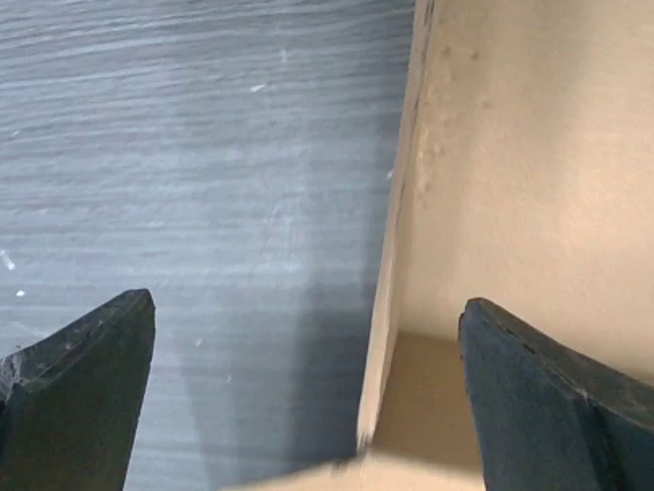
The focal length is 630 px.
Q1. Let me check the distance from the surface at [323, 432] to the surface at [637, 228].
1) 9.7 centimeters
2) 15.7 centimeters
3) 3.7 centimeters
4) 6.0 centimeters
A1. 2) 15.7 centimeters

Q2. distance camera the surface at [163, 230]
1) 37.8 centimeters
2) 25.5 centimeters
A2. 2) 25.5 centimeters

Q3. For the log: distance between the surface at [604, 289] and the surface at [404, 359]?
1) 7.6 centimeters
2) 5.0 centimeters
3) 3.2 centimeters
A3. 1) 7.6 centimeters

Q4. From this vantage point, how far off is the surface at [323, 432]?
1) 61.1 centimeters
2) 28.7 centimeters
A4. 2) 28.7 centimeters

Q5. Of the surface at [68, 411] and the surface at [380, 126], which is a longer way from the camera?
1) the surface at [68, 411]
2) the surface at [380, 126]
A5. 2) the surface at [380, 126]

